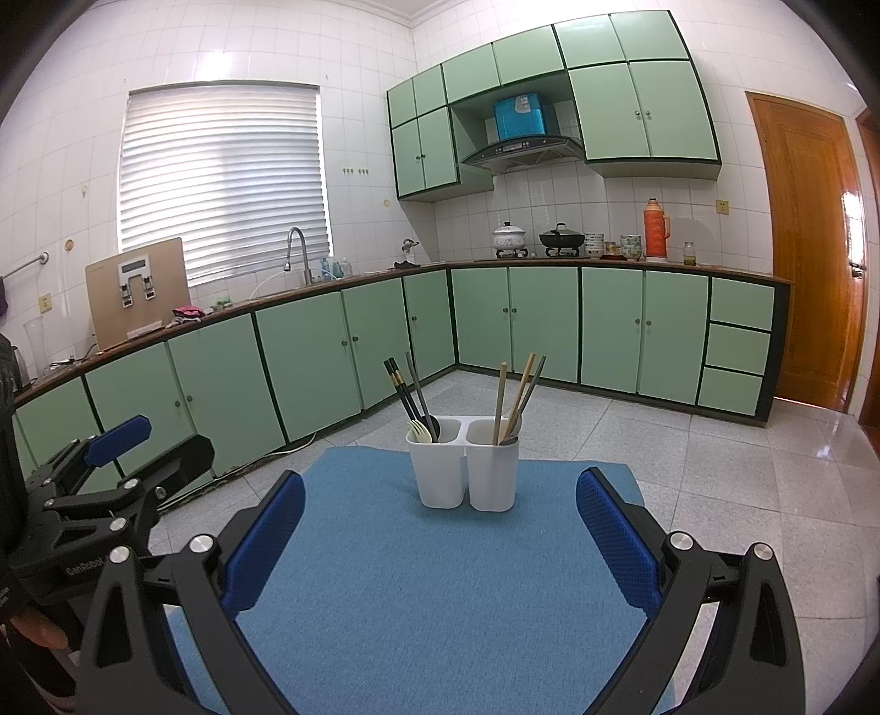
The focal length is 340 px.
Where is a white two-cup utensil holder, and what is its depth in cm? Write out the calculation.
Position in the image: (466, 457)
Opposite edges: (412, 461), (517, 464)
Size in pixels = sqrt((517 - 412)^2 + (464 - 461)^2) = 105 px
True size: about 14.3 cm
Distance = focal length * true size / size in pixels = 340 * 14.3 / 105 = 46.3 cm
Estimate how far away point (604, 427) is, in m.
1.531
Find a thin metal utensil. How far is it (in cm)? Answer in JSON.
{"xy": [429, 421], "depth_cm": 48.1}
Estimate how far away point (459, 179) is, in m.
2.072
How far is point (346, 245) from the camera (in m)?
2.232
